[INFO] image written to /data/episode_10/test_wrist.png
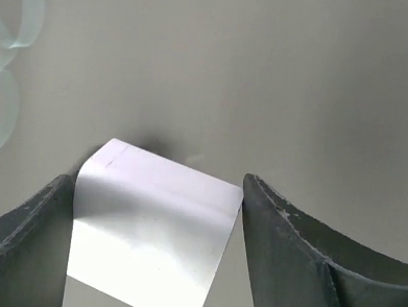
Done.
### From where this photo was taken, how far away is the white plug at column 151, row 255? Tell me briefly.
Roughly 13.9cm.

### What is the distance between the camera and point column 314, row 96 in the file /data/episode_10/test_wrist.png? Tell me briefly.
Estimated at 28.1cm.

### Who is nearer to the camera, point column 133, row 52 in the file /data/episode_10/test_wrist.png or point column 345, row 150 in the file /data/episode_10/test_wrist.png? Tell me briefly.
Point column 345, row 150 in the file /data/episode_10/test_wrist.png.

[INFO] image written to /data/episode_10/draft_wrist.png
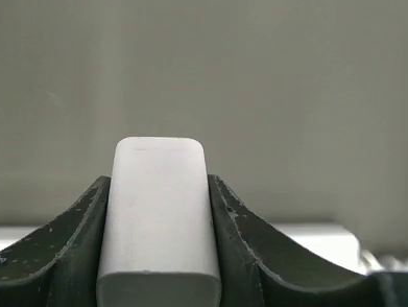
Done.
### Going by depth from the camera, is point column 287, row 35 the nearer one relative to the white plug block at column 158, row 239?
no

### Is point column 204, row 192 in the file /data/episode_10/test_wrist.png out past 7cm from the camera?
yes

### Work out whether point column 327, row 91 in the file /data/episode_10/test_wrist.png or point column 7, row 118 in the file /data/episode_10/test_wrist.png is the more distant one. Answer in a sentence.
That's point column 7, row 118 in the file /data/episode_10/test_wrist.png.

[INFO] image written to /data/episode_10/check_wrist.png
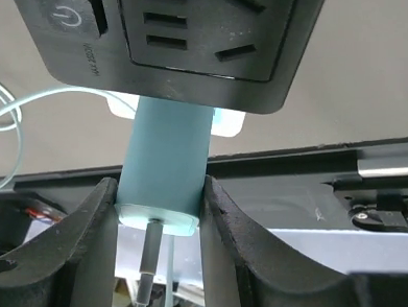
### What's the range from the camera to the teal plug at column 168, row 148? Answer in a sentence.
Its depth is about 13.0cm.

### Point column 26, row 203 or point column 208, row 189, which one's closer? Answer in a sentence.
It's point column 208, row 189.

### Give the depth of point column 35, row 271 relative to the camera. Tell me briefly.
6.8cm.

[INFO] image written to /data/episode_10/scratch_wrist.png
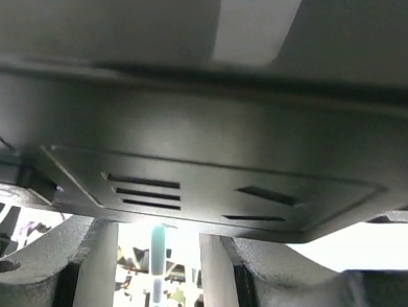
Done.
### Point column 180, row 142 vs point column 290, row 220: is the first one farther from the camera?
no

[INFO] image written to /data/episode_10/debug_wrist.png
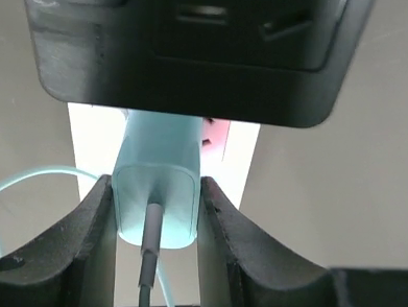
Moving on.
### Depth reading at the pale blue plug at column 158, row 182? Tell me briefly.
12.6cm.

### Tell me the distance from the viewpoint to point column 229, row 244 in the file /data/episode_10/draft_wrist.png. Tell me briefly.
Approximately 9.2cm.

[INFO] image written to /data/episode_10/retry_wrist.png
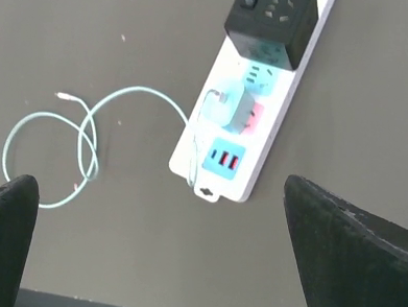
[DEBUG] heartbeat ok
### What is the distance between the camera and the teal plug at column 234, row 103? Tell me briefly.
Roughly 34.9cm from the viewpoint.

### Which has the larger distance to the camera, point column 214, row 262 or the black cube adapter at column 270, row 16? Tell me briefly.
point column 214, row 262

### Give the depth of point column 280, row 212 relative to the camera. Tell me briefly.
38.4cm from the camera.

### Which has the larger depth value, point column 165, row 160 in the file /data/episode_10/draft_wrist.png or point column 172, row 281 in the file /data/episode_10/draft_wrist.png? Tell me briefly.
Farther: point column 165, row 160 in the file /data/episode_10/draft_wrist.png

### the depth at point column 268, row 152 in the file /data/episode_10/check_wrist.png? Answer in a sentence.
It's about 31.8cm away.

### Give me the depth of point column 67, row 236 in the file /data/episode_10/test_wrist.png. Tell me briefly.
Maybe 12.7cm.

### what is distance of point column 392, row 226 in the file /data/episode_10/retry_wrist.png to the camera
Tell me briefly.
Roughly 10.4cm.

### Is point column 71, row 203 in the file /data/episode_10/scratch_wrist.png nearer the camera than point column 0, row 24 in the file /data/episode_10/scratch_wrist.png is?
no

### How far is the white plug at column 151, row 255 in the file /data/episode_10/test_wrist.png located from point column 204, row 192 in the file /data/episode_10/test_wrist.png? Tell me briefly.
About 2.7cm, straight-line.

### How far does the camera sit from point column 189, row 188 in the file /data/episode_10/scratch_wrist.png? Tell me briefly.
Depth: 6.5cm.

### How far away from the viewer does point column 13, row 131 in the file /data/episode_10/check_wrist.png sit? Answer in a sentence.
The depth is 38.1cm.

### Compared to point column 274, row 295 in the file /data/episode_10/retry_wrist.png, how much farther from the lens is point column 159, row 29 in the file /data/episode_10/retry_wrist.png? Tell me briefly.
Just about 9.3cm.

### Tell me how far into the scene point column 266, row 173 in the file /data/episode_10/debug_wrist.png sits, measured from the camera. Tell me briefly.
Approximately 21.6cm.

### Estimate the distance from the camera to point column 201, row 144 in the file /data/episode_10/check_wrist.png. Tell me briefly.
Somewhere near 13.6cm.

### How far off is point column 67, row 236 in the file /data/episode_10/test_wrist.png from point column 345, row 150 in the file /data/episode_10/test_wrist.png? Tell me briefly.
19.8cm

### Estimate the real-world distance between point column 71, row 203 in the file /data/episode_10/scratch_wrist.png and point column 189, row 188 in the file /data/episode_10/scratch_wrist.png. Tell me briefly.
Just about 3.1cm.

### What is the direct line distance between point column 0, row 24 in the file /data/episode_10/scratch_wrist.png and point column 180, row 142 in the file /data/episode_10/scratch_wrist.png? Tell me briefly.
Roughly 2.3cm in a straight line.

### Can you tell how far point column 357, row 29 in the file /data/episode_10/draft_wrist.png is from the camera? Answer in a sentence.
It's roughly 35.9cm from the lens.

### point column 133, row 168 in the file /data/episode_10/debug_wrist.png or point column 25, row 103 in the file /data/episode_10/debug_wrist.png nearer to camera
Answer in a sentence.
Point column 133, row 168 in the file /data/episode_10/debug_wrist.png is in front.

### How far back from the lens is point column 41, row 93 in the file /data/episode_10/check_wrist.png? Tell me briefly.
Estimated at 28.0cm.

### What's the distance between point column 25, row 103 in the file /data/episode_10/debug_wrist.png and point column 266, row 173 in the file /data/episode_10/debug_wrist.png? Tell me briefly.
Roughly 12.8cm.

